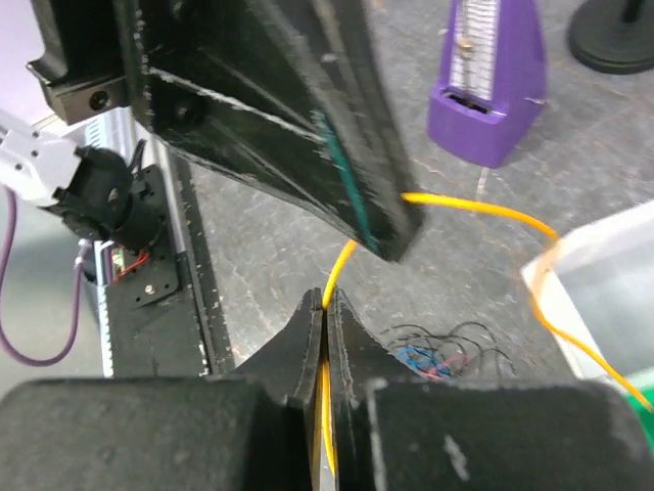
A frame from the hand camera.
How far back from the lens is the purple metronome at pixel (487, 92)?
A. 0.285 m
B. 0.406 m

B

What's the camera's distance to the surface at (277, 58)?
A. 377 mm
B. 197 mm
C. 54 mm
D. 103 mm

D

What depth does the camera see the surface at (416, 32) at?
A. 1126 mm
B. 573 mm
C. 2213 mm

B

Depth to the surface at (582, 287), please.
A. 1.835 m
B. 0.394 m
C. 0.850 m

B

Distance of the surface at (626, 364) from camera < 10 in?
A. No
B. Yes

A

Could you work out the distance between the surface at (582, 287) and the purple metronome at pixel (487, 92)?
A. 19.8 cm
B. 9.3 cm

A

